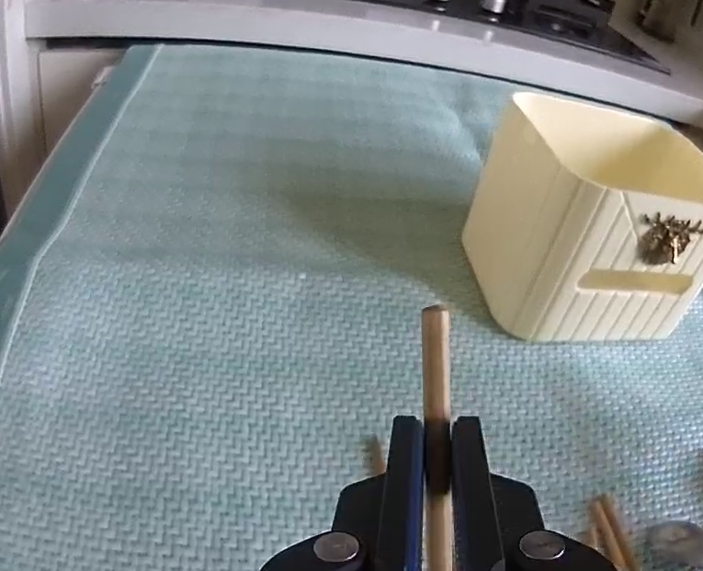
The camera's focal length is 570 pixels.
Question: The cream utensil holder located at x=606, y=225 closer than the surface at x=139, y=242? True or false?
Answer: true

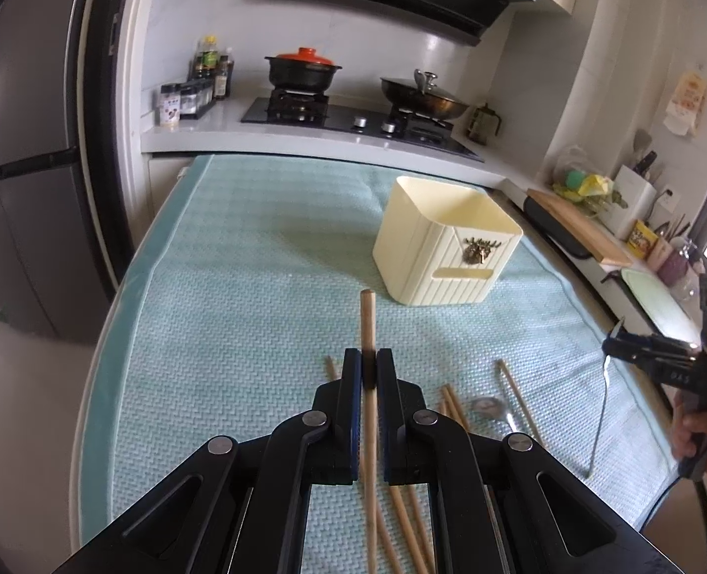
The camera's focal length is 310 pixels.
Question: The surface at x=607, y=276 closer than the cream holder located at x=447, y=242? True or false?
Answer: false

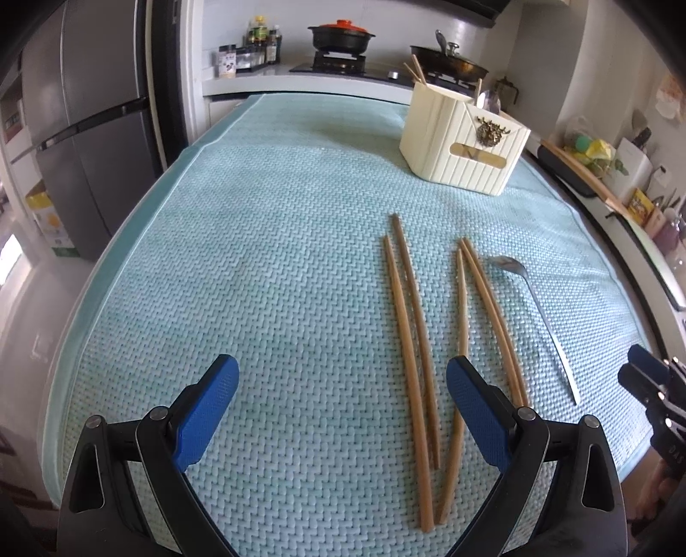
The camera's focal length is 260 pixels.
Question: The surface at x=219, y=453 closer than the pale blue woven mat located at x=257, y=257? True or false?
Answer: true

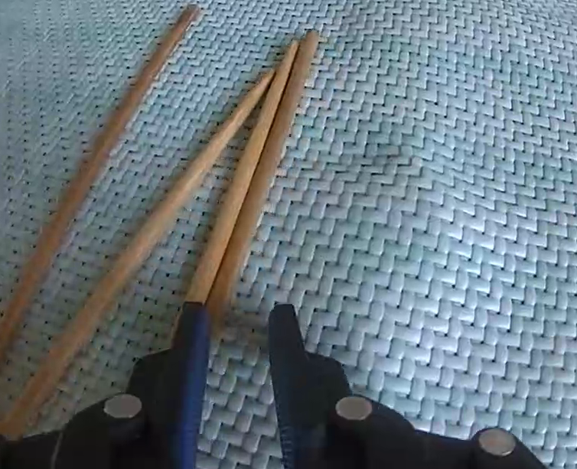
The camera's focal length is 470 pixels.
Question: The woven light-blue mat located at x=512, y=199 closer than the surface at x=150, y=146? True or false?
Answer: true

